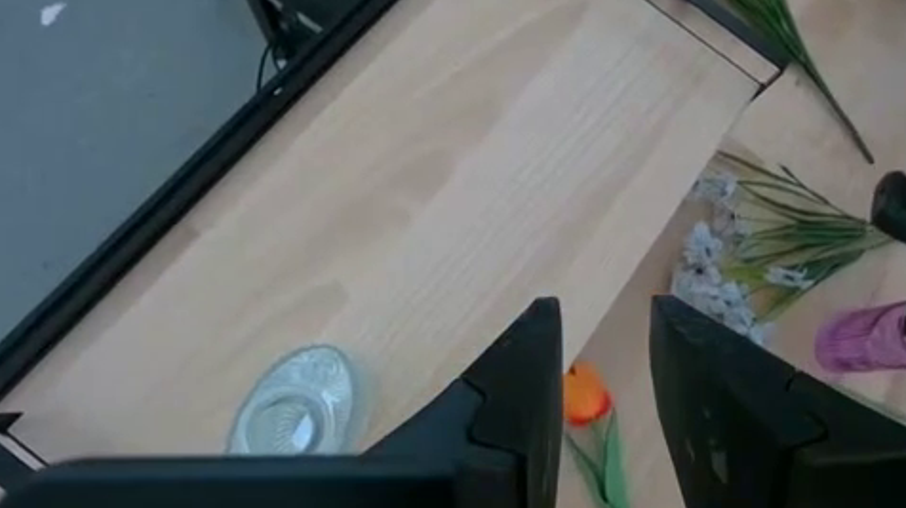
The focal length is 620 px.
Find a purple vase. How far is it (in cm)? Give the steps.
Position in the image: (863, 343)
Edge pixels: (874, 307), (878, 370)
Size in pixels = sqrt((878 - 874)^2 + (370 - 307)^2) = 63 px
True size ≈ 4.9 cm
Distance from the camera = focal length * true size / size in pixels = 620 * 4.9 / 63 = 48.2 cm
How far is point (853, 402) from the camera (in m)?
0.07
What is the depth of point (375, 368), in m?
0.31
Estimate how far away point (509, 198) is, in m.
0.35
